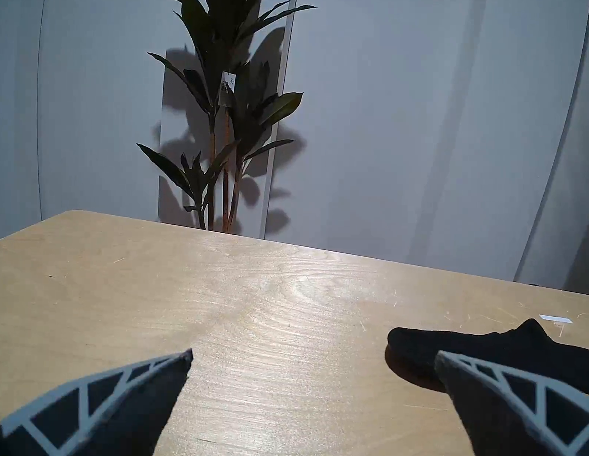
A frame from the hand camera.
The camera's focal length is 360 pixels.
Report the depth value at pixel (348, 173).
1.81 meters.

Could you estimate how far pixel (475, 155) is from the camera?
1.55 meters.

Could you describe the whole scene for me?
A pale wooden tabletop fills the lower part of the view, with a black piece of fabric that looks like a sock lying on the right. Two gripper fingers with light lattice frames come in from the bottom corners. Behind the table, a green leafy plant stands in front of pale grey-blue panels and casts shadows on them.

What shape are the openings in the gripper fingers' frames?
They are mostly triangular or four-sided gaps between slanted struts.

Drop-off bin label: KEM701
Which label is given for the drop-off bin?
KEM701

pixel (471, 212) further from lens than the black sock located at (518, 352)
(Y/N)
Y.

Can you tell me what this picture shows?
A gripper's two fingers reach over a light wooden table with a dark, sock-like fabric item on it, with a leafy plant and pale panels behind.

